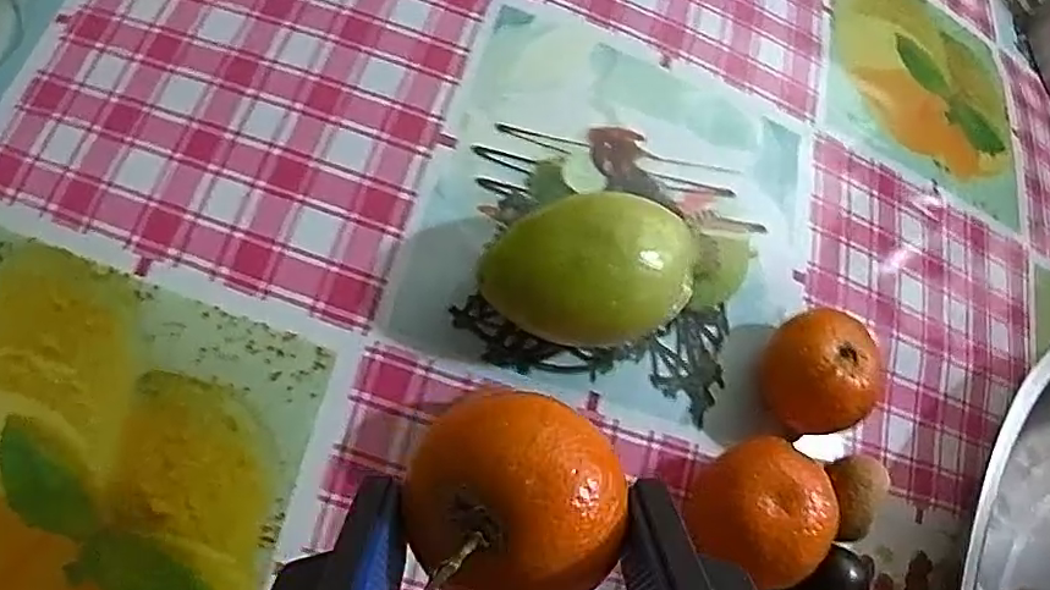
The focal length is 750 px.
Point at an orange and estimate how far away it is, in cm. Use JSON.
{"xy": [507, 483], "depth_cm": 10.4}
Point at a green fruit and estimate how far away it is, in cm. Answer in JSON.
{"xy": [597, 268], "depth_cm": 17.6}
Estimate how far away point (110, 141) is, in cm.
18.6
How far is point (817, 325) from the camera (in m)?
0.198
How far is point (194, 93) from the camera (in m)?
0.198
